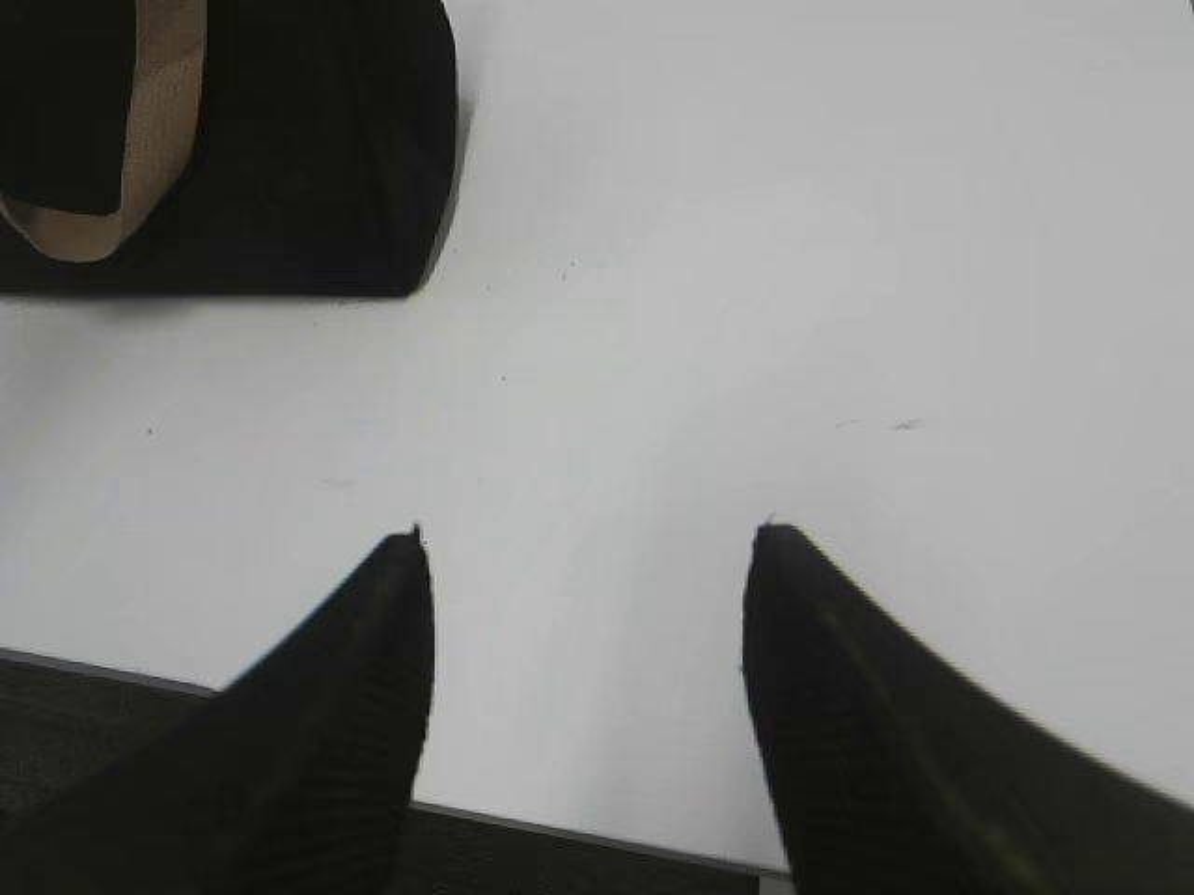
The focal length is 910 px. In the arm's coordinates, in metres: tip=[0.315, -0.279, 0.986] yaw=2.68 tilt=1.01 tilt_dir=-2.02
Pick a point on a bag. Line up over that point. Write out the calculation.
Bag: pixel (282, 151)
Spot straight below the gripper: (602, 846)
Offset right in the image ~ -0.118 m
Offset up in the image ~ 0.240 m
Image right, in the arm's axes = (cos(yaw), sin(yaw)) = (cos(2.68), sin(2.68)) = (-0.895, 0.445)
Image up, in the arm's axes = (-sin(yaw), cos(yaw)) = (-0.445, -0.895)
Move = offset right * image right + offset up * image up = -0.118 * (-0.895, 0.445) + 0.240 * (-0.445, -0.895) = (-0.001, -0.267) m
Goal = tip + move = (0.315, -0.279) + (-0.001, -0.267) = (0.314, -0.546) m
Distance to move = sqrt((-0.001)**2 + (-0.267)**2) = 0.267 m
Lined up before the move (within 0.02 m)? 0.267 >= 0.02, so no
